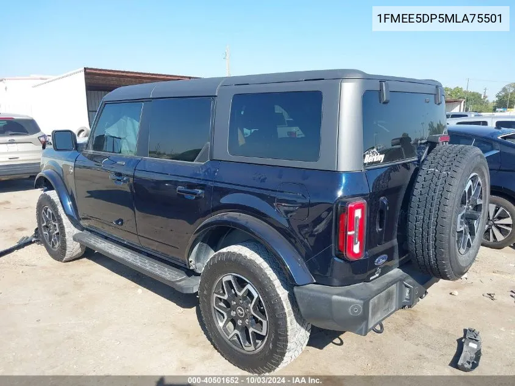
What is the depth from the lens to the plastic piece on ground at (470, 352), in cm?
298.6
